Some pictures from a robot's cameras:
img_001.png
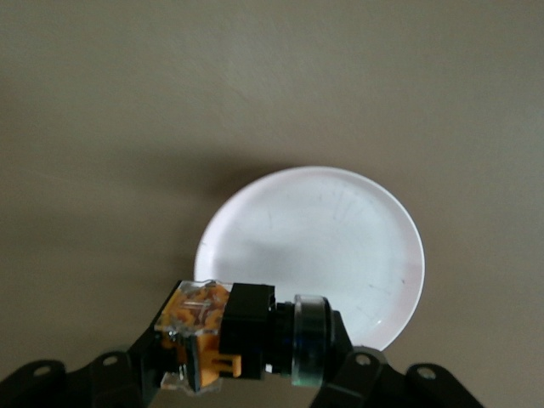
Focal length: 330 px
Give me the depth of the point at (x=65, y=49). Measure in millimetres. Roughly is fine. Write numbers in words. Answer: Two hundred thirty-three millimetres.
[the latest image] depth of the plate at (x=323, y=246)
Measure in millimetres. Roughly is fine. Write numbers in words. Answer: Two hundred seventy-six millimetres.
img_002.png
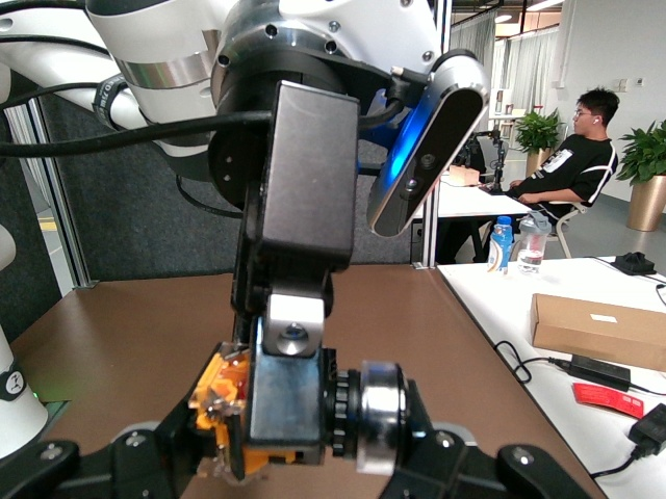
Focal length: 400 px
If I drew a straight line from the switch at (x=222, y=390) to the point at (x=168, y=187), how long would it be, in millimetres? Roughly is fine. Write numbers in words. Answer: One thousand three hundred twenty-eight millimetres.
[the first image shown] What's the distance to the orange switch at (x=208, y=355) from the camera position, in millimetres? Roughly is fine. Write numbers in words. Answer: One hundred seventeen millimetres.
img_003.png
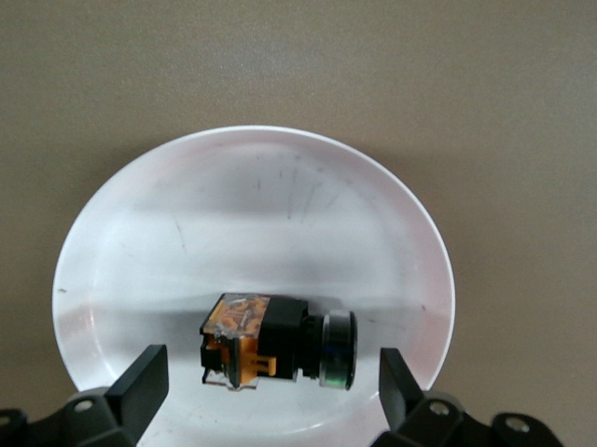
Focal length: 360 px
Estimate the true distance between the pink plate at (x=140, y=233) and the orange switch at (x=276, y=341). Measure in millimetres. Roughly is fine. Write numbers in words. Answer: Eighty-one millimetres.
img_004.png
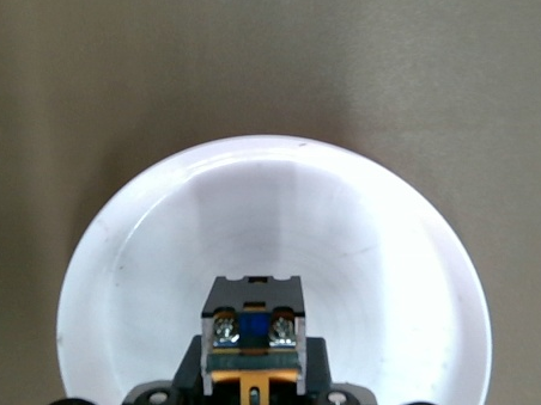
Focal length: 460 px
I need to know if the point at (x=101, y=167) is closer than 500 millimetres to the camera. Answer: Yes.
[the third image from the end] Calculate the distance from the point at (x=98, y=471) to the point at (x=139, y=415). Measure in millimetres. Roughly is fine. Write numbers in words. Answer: Seven hundred eighty-nine millimetres.
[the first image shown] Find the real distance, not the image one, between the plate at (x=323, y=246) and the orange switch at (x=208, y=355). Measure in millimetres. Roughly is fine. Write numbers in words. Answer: One hundred seventy-three millimetres.
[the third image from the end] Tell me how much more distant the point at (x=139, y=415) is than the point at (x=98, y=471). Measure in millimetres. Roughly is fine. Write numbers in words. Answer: Six hundred seventy-two millimetres.
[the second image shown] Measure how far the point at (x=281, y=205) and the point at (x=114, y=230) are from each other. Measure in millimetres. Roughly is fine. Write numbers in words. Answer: One thousand four hundred twelve millimetres.
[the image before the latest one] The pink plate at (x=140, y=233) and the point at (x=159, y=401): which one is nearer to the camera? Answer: The point at (x=159, y=401).
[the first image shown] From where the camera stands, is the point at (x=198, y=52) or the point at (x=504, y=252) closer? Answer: The point at (x=198, y=52).
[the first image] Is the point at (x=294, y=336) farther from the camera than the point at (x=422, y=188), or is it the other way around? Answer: The point at (x=422, y=188).
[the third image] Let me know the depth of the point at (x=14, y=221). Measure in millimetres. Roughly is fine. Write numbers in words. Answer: One hundred sixty-seven millimetres.
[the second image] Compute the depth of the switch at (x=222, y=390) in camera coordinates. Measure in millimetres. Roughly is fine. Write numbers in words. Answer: One hundred thirty-one millimetres.
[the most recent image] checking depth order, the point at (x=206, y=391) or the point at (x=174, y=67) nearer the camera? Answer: The point at (x=206, y=391).
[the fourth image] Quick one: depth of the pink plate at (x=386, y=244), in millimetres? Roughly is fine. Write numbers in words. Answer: Two hundred one millimetres.
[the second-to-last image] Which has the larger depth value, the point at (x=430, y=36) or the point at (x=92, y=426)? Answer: The point at (x=430, y=36).
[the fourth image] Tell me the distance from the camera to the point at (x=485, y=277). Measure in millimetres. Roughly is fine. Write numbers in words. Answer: Two hundred two millimetres.
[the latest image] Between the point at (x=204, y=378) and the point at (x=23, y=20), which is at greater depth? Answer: The point at (x=23, y=20).
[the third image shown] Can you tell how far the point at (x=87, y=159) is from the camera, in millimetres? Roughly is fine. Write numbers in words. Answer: One hundred sixty-one millimetres.
